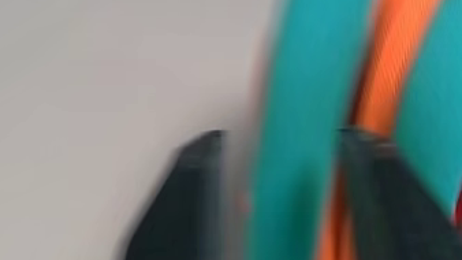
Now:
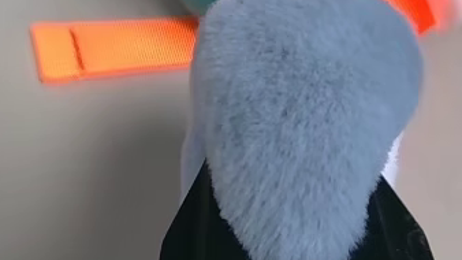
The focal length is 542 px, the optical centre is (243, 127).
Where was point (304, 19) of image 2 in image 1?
out of view
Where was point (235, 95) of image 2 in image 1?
moved
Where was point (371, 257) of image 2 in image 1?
on the gripper
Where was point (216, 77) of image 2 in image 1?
moved
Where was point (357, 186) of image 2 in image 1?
moved
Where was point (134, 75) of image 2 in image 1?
out of view
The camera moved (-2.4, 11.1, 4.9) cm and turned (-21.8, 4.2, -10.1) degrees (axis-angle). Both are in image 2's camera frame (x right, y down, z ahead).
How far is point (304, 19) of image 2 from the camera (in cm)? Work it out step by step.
In image 1: out of view, so can't triangulate
Estimated depth ≈ 9.9 cm
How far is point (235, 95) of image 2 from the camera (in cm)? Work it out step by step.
In image 1: it moved, so can't triangulate
Estimated depth ≈ 9.4 cm
